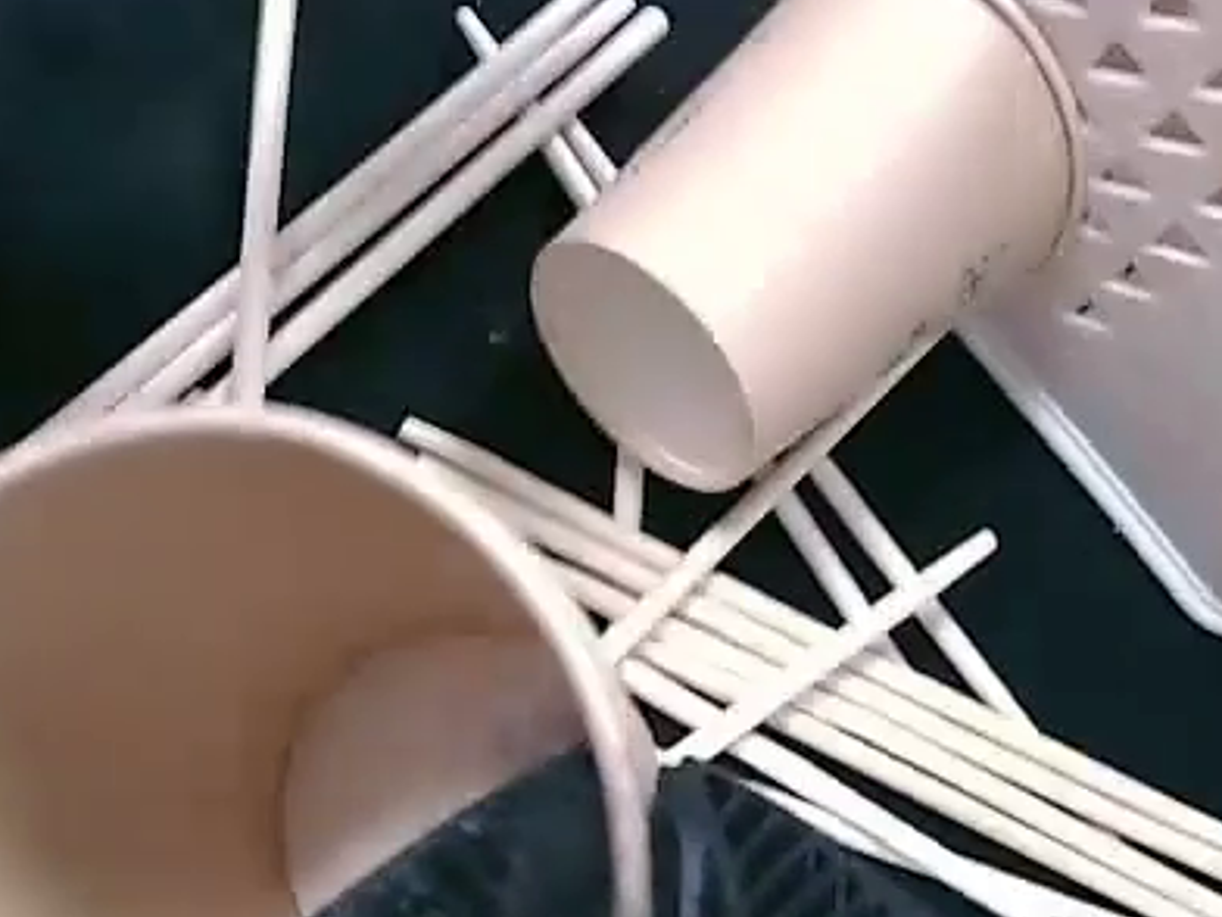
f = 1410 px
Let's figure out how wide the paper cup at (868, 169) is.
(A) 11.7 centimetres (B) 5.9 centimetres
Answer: B
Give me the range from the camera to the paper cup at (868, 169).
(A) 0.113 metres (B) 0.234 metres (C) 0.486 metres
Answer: B
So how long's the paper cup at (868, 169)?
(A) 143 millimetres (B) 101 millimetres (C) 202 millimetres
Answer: B
